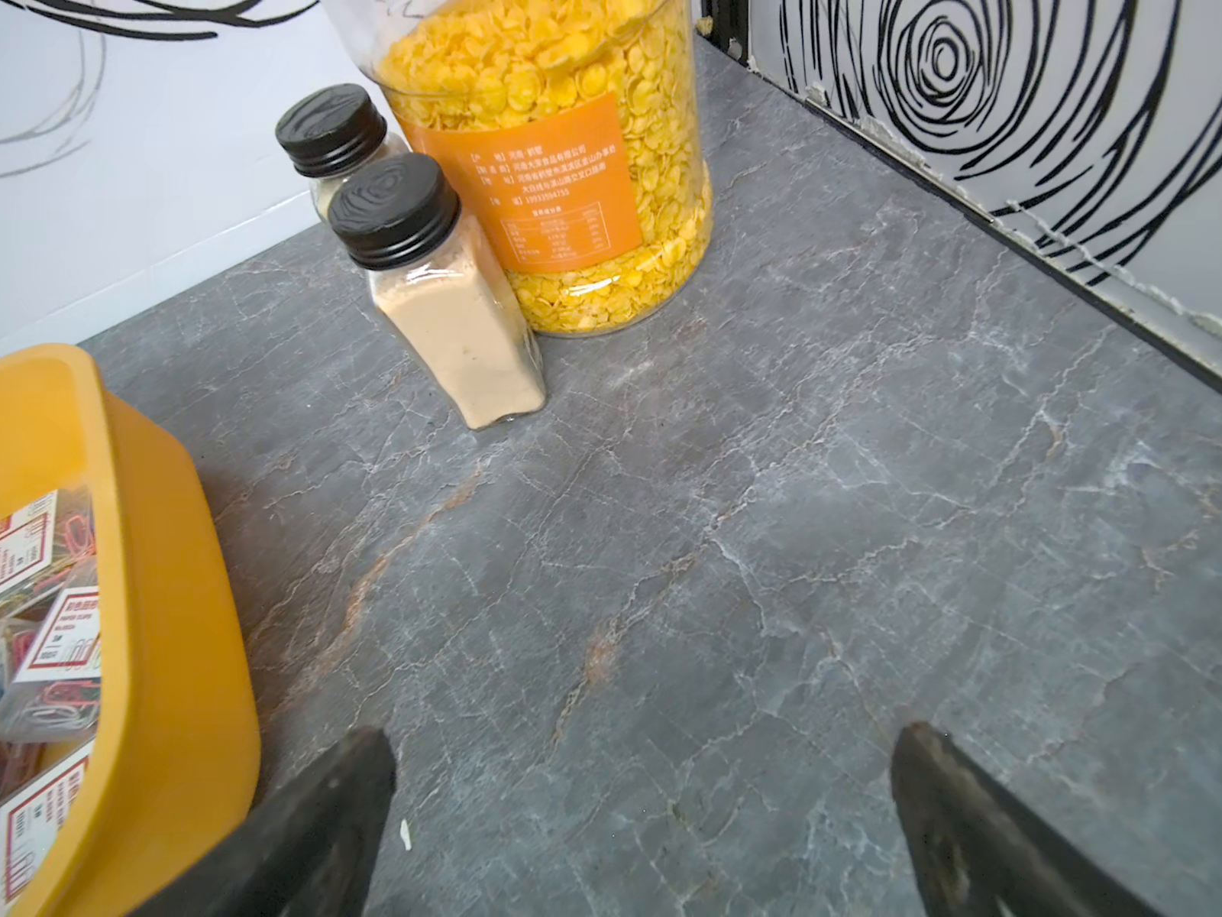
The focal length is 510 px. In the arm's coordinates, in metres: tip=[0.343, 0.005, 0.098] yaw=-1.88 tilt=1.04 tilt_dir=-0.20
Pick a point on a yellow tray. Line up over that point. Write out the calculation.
Yellow tray: at (140, 838)
Going straight down, the gripper lands at: (694, 777)
Error right in the picture ≈ -0.153 m
Error up in the picture ≈ -0.017 m
Picture right, in the arm's axes = (cos(yaw), sin(yaw)) = (cos(-1.88), sin(-1.88)) = (-0.304, -0.953)
Picture up, in the arm's axes = (-sin(yaw), cos(yaw)) = (0.953, -0.304)
Move = error right * picture right + error up * picture up = -0.153 * (-0.304, -0.953) + (-0.017) * (0.953, -0.304) = (0.030, 0.151) m
Target = tip + move = (0.343, 0.005) + (0.030, 0.151) = (0.373, 0.156) m
Length of the move = sqrt(0.030^2 + 0.151^2) = 0.154 m
Already lined up (within 0.02 m)? 0.154 >= 0.02, so no
